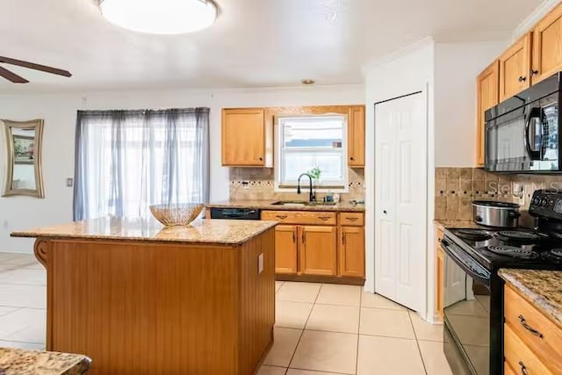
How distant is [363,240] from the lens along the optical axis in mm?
4109

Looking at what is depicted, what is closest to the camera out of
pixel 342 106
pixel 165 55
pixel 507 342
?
pixel 507 342

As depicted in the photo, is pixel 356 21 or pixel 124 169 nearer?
pixel 356 21

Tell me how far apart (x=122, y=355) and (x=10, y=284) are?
2.89 meters

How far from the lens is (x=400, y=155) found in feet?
11.5

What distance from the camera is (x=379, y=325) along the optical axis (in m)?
3.10

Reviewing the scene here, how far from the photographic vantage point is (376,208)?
12.5 feet

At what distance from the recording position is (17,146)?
5.58 meters

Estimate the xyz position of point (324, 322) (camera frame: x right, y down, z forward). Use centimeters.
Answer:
(37, 115, 315)

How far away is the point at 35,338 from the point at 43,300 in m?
0.95

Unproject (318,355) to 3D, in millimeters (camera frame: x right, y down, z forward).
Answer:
(260, 1169, 2590)

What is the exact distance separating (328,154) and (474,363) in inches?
133

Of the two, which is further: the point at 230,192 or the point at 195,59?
the point at 230,192

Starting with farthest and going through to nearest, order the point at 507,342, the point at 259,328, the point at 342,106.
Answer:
the point at 342,106 → the point at 259,328 → the point at 507,342

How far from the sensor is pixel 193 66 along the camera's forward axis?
156 inches

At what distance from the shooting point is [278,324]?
10.2 ft

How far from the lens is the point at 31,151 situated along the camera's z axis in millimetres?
5562

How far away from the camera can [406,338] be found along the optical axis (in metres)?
2.84

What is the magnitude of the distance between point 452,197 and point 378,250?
3.26ft

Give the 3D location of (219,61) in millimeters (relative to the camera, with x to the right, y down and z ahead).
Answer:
(-627, -1282, 3766)

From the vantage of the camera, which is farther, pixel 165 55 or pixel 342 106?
pixel 342 106

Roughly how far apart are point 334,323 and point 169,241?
1.74 meters

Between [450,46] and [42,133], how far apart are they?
18.1ft
